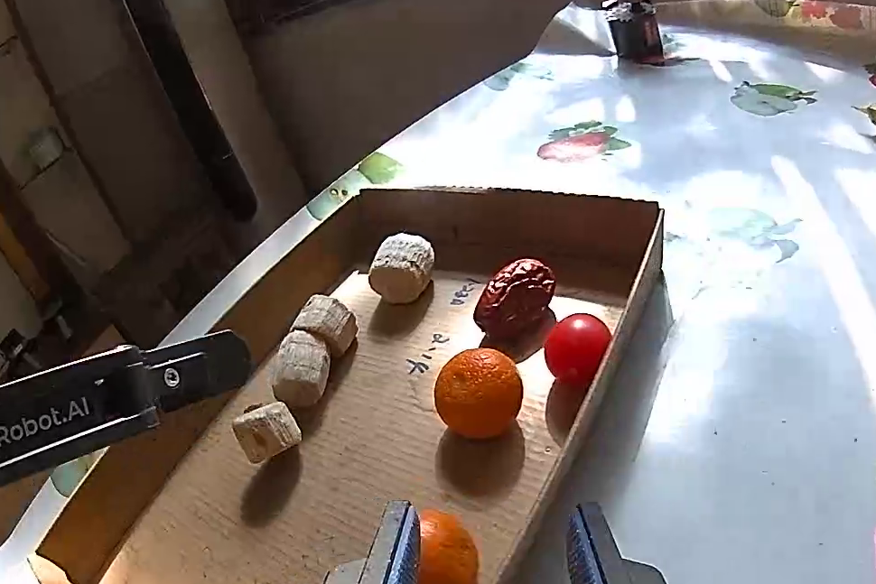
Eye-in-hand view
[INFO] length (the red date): 43 millimetres
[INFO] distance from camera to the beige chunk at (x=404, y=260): 288 millimetres
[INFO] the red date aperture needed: 29 millimetres
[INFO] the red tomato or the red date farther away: The red date
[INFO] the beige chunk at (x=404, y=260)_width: 32 millimetres
